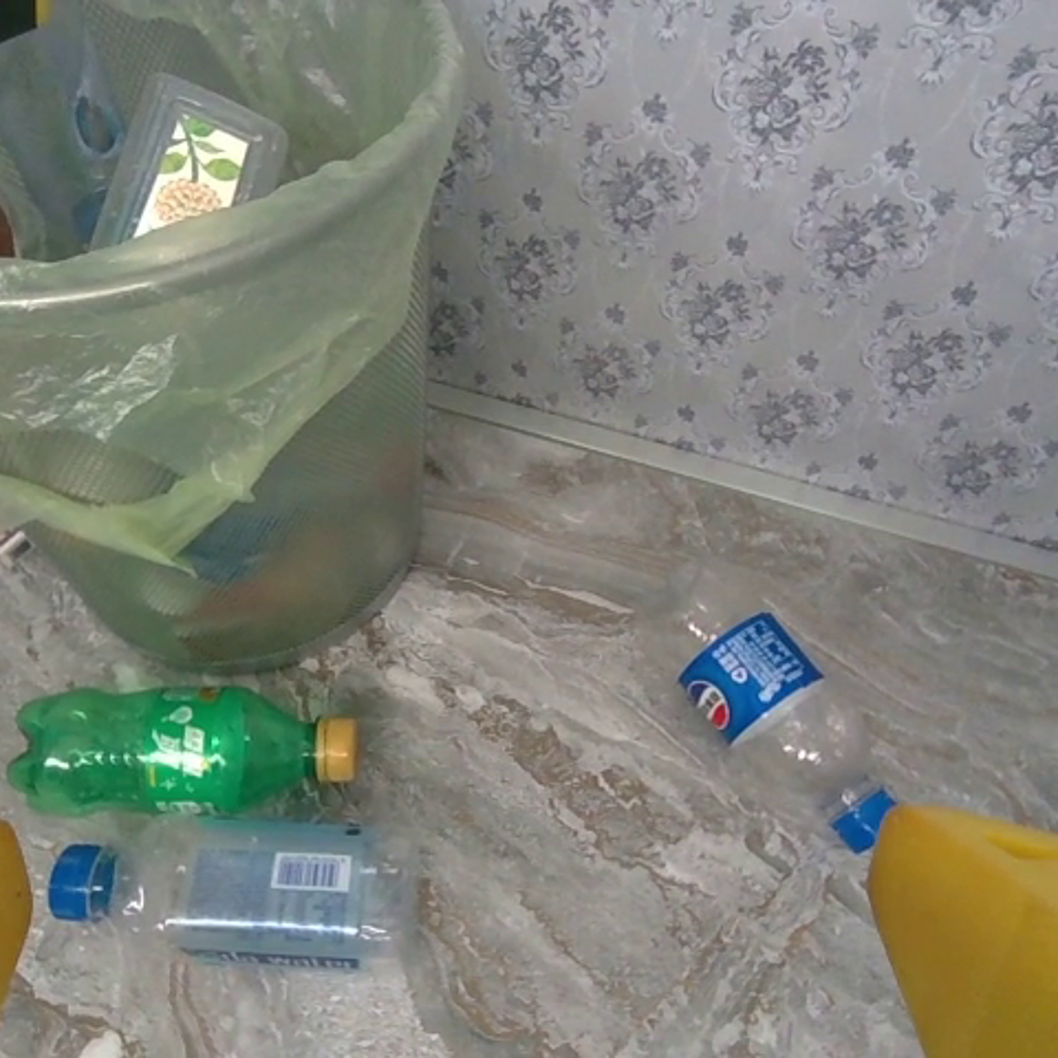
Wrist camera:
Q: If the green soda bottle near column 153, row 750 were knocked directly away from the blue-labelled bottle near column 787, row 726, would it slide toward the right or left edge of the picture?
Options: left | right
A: left
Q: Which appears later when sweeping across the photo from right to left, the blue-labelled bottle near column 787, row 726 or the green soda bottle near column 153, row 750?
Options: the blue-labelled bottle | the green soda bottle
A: the green soda bottle
